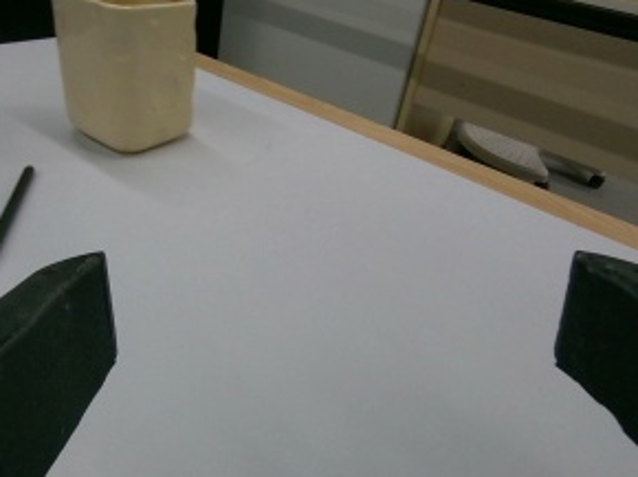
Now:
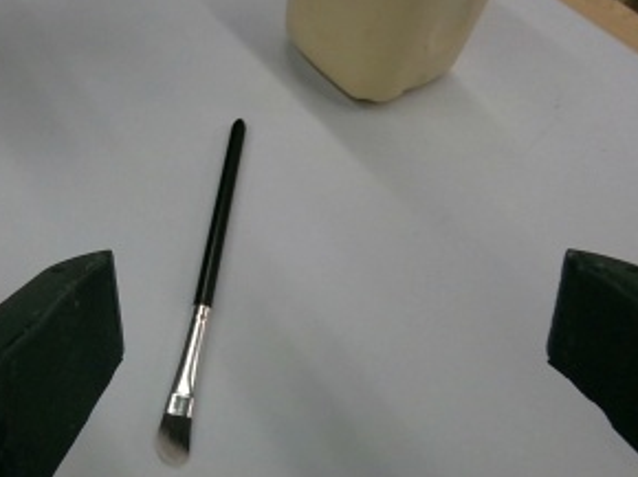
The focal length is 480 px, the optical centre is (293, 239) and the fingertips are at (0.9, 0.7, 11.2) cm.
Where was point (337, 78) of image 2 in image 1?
[105, 139]
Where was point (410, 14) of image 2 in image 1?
[131, 84]
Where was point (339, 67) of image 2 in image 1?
[103, 130]
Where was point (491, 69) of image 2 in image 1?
[223, 132]
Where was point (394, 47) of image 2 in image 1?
[130, 107]
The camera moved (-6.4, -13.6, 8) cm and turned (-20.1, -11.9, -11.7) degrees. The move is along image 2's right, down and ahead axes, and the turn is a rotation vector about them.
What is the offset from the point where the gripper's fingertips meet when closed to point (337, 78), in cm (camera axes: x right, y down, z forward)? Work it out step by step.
In image 1: (105, 139)
Lens distortion: small
Without the rotation = (105, 139) rotated by (20.1, 11.9, 11.7) degrees = (237, -78)
Disparity in y = -78 - 78 = -156 px
Pixels from centre = -78 - 239 = -317 px
Depth = (focal length * move down - pixels from centre * move ahead) / disparity = (480 * (-13.6) - (-317) * 8) / (-156) = (-6528 - (-2536)) / (-156) = -3992 / (-156) = 25.6 cm
Right of the camera = (x - centre x) * depth / focal length = (337 - 293) * 25.6 / 480 = 2.3 cm
Down from the camera = (y - centre y) * depth / focal length = (78 - 239) * 25.6 / 480 = -8.6 cm
From the fingertips = (right, down, depth) - fingertips = (2.3, -8.6, 25.6) - (0.9, 0.7, 11.2) = (1.4, -9.3, 14.4) cm
Between the fingers? no
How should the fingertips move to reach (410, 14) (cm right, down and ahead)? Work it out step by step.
In image 1: (131, 84)
Lens distortion: small
Without the rotation = (131, 84) rotated by (20.1, 11.9, 11.7) degrees = (273, -149)
Disparity in y = -149 - 14 = -163 px
Pixels from centre = -149 - 239 = -388 px
Depth = (focal length * move down - pixels from centre * move ahead) / disparity = (480 * (-13.6) - (-388) * 8) / (-163) = (-6528 - (-3104)) / (-163) = -3424 / (-163) = 21.0 cm
Right of the camera = (x - centre x) * depth / focal length = (410 - 293) * 21.0 / 480 = 5.1 cm
Down from the camera = (y - centre y) * depth / focal length = (14 - 239) * 21.0 / 480 = -9.8 cm
From the fingertips = (right, down, depth) - fingertips = (5.1, -9.8, 21.0) - (0.9, 0.7, 11.2) = (4.2, -10.5, 9.8) cm
Between the fingers? no
